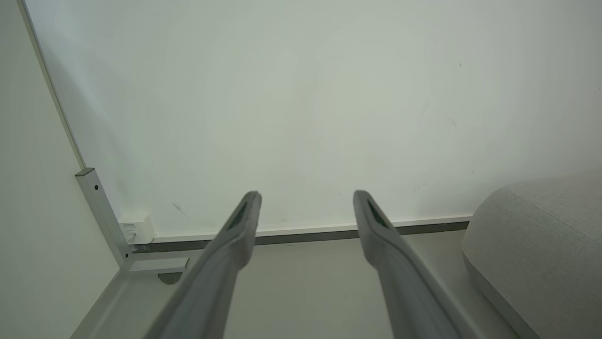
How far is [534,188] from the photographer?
52.2 centimetres

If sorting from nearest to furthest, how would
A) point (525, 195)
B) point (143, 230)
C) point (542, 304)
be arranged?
point (542, 304) → point (525, 195) → point (143, 230)

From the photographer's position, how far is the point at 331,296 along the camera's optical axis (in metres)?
0.660

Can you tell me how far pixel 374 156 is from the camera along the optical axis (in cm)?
74.1

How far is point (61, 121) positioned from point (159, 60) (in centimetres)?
26.0

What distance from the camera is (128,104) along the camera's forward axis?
60.6cm

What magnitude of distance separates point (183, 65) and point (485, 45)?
2.721 feet

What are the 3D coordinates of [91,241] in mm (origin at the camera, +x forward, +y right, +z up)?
(547, -523, -151)

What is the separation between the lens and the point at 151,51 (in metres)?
0.560

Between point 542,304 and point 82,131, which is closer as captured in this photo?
point 542,304

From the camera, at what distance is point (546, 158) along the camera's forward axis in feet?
2.651

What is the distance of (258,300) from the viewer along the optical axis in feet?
2.138

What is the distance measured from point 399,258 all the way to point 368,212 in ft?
0.077

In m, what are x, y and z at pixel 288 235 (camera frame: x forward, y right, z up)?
(0.840, -0.049, -0.201)

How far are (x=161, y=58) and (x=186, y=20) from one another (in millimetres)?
113

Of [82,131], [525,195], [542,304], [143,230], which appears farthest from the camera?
[143,230]

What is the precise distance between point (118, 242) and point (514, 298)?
39.54 inches

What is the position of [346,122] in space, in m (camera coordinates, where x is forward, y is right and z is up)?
(0.685, 0.132, 0.173)

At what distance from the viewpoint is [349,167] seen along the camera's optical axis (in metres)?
0.750

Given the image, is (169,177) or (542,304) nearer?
(542,304)

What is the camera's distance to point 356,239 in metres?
0.867

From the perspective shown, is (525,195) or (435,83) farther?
(435,83)
